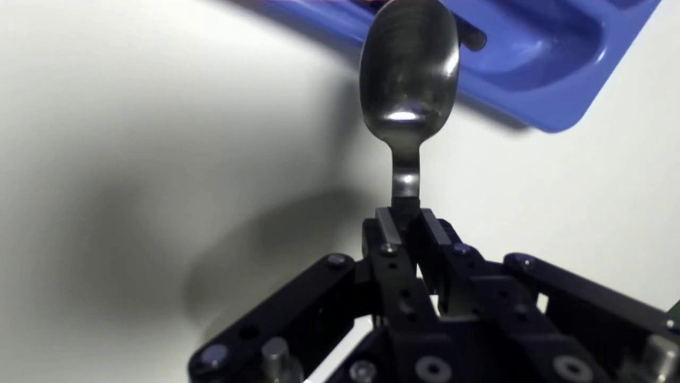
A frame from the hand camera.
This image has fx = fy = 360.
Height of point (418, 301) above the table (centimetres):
19
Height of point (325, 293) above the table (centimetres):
17
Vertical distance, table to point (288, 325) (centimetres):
18
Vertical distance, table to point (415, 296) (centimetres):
18
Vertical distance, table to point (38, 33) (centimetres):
0
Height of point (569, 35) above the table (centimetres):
3
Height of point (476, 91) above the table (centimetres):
4
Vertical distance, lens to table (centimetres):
25
